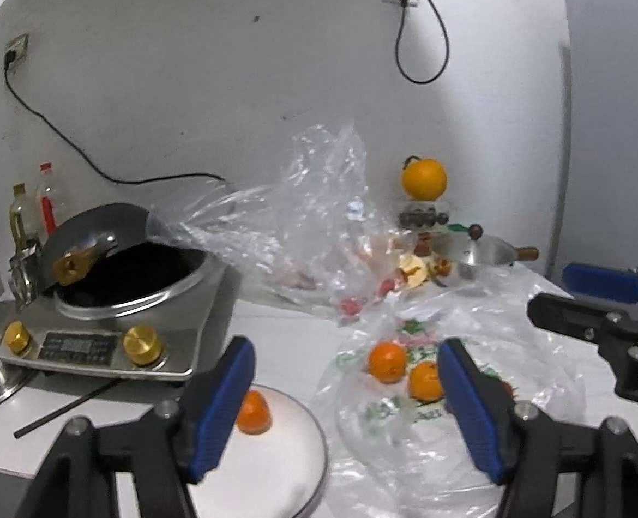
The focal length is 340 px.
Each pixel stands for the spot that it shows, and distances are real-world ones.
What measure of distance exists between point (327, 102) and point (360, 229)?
350mm

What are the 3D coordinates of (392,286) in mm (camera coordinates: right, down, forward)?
(114, 43, 511)

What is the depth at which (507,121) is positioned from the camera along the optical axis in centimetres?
74.9

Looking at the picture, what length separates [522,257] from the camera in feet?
1.797

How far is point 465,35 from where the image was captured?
2.126 feet

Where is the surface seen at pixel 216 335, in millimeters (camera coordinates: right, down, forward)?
(-150, 110, 462)

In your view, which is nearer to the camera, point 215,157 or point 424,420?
point 424,420

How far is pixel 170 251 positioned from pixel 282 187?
209mm

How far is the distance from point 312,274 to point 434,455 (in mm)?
306

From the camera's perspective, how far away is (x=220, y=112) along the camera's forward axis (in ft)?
2.133

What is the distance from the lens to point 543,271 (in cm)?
95.6

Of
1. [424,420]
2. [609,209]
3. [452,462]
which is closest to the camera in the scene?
[452,462]

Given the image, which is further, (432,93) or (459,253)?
(432,93)

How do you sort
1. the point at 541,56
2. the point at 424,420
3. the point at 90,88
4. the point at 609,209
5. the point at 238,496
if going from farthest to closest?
the point at 541,56
the point at 90,88
the point at 609,209
the point at 424,420
the point at 238,496

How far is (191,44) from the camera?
0.580 m

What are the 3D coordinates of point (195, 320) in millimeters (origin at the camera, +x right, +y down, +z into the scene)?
(-140, 69, 354)

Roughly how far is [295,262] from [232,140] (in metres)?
0.356

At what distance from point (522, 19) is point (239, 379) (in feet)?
3.550

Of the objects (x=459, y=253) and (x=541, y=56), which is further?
(x=541, y=56)

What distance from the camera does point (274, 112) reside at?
2.198ft

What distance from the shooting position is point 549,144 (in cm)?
78.9

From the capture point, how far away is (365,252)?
0.495 metres

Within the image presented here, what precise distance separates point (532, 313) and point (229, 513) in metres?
0.262
